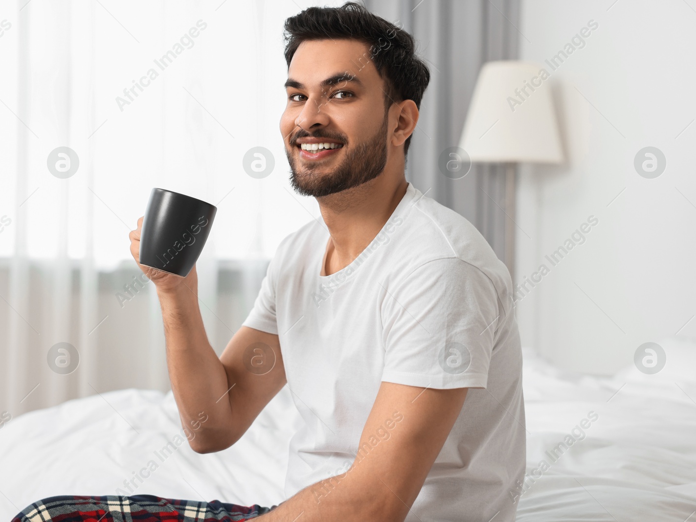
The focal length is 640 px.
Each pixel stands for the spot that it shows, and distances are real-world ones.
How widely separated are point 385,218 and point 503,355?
0.27m

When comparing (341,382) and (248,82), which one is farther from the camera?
(248,82)

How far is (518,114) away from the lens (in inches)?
109

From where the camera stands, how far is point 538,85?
2.81 meters

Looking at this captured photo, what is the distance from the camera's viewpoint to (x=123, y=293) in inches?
100

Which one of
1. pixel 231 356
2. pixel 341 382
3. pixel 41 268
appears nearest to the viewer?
pixel 341 382

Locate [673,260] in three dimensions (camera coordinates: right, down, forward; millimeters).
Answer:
(1255, -4, 2459)

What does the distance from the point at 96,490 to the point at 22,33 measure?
6.13 ft

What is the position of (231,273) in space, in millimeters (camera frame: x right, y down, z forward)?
(-500, 53, 2765)

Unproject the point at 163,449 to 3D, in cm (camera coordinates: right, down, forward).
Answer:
(-39, 40, 137)

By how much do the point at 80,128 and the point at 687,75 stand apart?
2.29 metres

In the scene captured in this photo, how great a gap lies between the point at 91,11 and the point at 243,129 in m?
0.71

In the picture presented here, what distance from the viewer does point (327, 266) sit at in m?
1.01

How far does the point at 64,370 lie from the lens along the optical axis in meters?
2.45

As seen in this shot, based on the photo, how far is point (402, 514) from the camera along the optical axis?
2.33 ft

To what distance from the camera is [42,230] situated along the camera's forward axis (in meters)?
2.42

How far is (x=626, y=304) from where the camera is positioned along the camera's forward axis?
8.59 feet

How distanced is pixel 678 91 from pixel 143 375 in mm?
2366

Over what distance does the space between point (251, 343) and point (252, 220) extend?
1.68 meters

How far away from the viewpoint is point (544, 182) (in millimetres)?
3049

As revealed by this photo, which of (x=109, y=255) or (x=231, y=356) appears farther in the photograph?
(x=109, y=255)

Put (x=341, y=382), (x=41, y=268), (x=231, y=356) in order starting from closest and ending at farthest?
(x=341, y=382), (x=231, y=356), (x=41, y=268)
